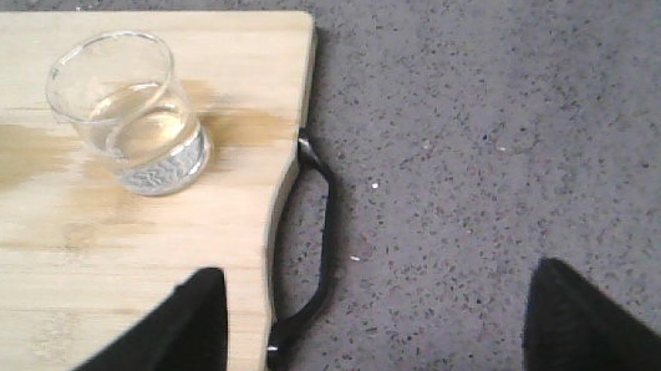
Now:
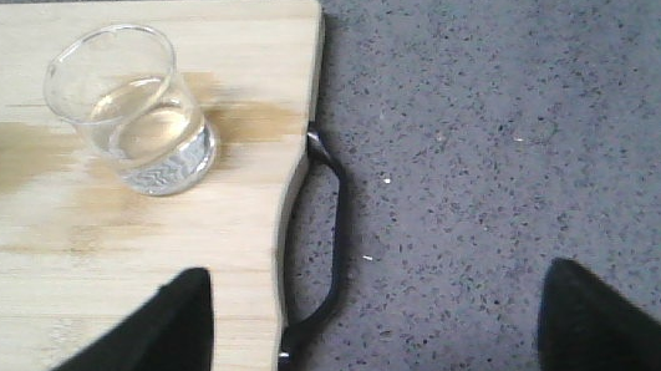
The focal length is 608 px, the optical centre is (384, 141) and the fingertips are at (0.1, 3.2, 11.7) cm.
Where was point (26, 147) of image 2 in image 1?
[24, 148]
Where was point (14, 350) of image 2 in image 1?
[6, 342]
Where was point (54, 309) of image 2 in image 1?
[47, 303]
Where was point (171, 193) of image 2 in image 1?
[164, 193]
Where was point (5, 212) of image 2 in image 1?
[1, 210]
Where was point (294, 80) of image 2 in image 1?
[286, 89]
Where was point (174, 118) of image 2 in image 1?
[170, 122]
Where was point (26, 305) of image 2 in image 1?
[19, 299]
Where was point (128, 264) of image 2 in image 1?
[121, 260]
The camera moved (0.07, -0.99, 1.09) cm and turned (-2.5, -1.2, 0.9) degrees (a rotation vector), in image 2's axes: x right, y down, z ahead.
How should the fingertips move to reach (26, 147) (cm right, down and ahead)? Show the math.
In image 1: (24, 148)
Lens distortion: small
With the camera's turn undone = (24, 148) rotated by (2.5, 1.2, -0.9) degrees = (41, 127)
Shift in y = 127 - 147 = -20 px
Pixels from centre = 127 - 141 = -14 px
Depth = (focal length × move down - pixels from centre × move ahead) / shift = (608 × (-0.99) - (-14) × 1.09) / (-20) = (-601.92 - (-15.26)) / (-20) = -586.66 / (-20) = 29.3 cm
Right of the camera ≈ -17.0 cm
Down from the camera ≈ 0.3 cm
From the fingertips = (right, down, depth) - fingertips = (-17.0, 0.3, 29.3) - (0.1, 3.2, 11.7) = (-17.1, -2.9, 17.6) cm
Between the fingers? no
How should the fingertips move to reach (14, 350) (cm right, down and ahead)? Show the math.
In image 1: (6, 342)
Lens distortion: small
With the camera's turn undone = (6, 342) rotated by (2.5, 1.2, -0.9) degrees = (31, 316)
Shift in y = 316 - 350 = -34 px
Pixels from centre = 316 - 141 = 175 px
Depth = (focal length × move down - pixels from centre × move ahead) / shift = (608 × (-0.99) - 175 × 1.09) / (-34) = (-601.92 - 190.75) / (-34) = -792.67 / (-34) = 23.3 cm
Right of the camera ≈ -14.0 cm
Down from the camera ≈ 7.9 cm
From the fingertips = (right, down, depth) - fingertips = (-14.0, 7.9, 23.3) - (0.1, 3.2, 11.7) = (-14.1, 4.7, 11.6) cm
Between the fingers? no
